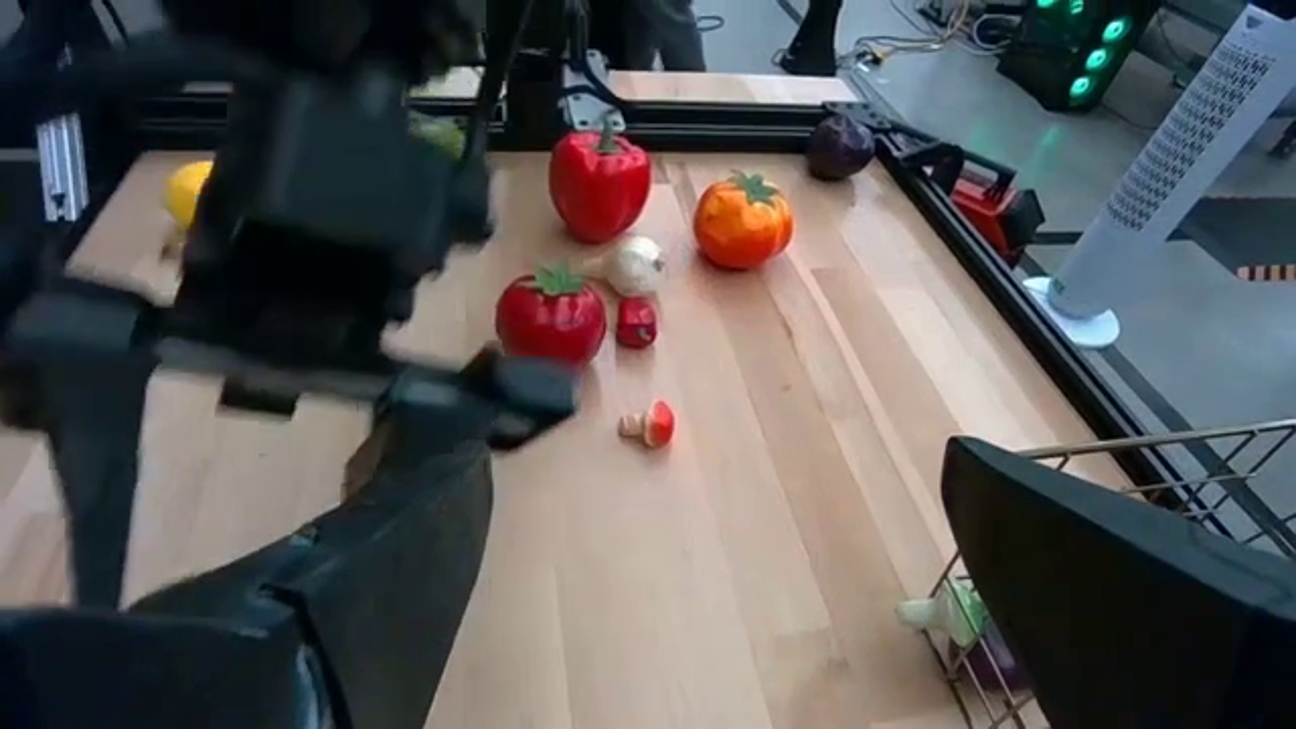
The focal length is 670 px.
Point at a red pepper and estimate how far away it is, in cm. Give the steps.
Location: (600, 169)
Edge pixels: (556, 203), (646, 158)
Apparent size = √((646 − 556)² + (203 − 158)²) = 101 px
True size ≈ 8.0 cm
Depth = focal length × true size ÷ apparent size = 670 × 8.0 ÷ 101 = 53.1 cm
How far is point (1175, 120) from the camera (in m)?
1.582
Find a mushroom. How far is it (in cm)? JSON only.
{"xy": [644, 426], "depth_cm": 41.5}
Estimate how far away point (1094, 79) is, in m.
3.049
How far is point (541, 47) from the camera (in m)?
0.586
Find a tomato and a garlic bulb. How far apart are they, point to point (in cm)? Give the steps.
Tomato: at (744, 211), depth ≈ 51.8 cm
Garlic bulb: at (628, 266), depth ≈ 48.9 cm
Offset in the image plane ≈ 10.1 cm
Depth offset = 51.8 − 48.9 = 2.9 cm
Total distance = √(offset in the image plane² + depth offset²) = √(10.1² + 2.9²) = 10.5 cm
